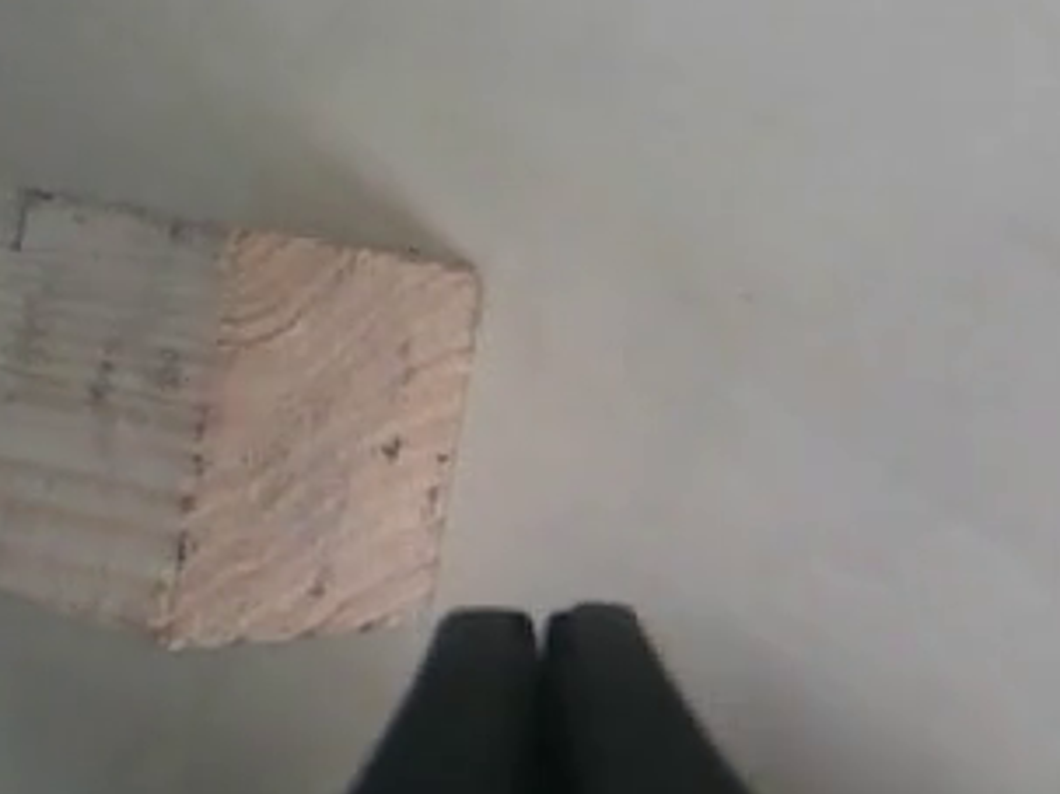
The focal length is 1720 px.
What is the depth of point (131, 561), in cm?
20.1
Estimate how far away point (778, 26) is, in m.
0.218
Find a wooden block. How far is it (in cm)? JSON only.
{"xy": [187, 428], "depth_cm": 20.0}
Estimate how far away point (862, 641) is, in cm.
20.1
